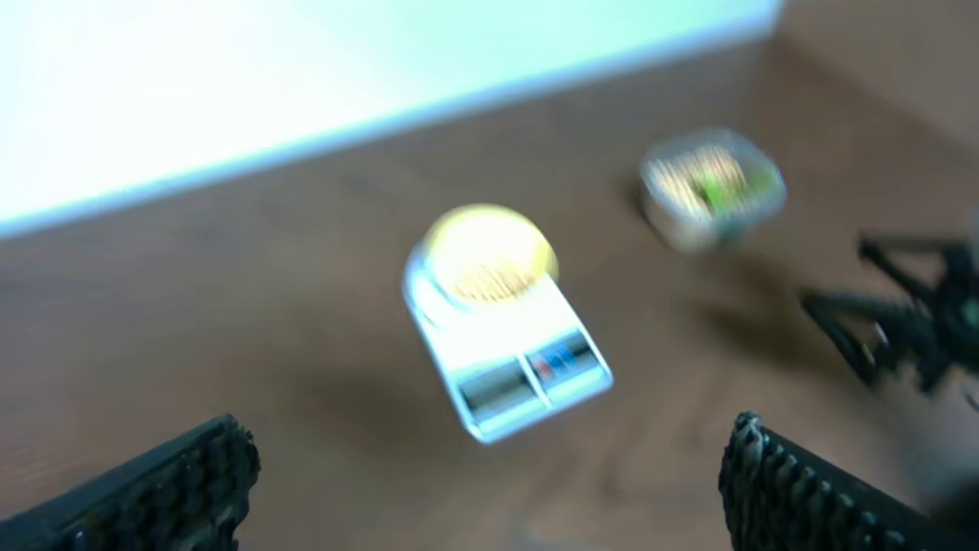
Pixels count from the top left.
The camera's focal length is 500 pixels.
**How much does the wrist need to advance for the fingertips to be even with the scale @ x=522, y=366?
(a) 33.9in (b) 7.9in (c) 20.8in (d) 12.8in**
d

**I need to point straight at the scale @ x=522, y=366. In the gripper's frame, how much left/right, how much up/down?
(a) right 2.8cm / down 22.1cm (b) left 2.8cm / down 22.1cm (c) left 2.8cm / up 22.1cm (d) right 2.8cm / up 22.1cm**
a

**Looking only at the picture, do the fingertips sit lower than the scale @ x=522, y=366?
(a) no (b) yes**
b

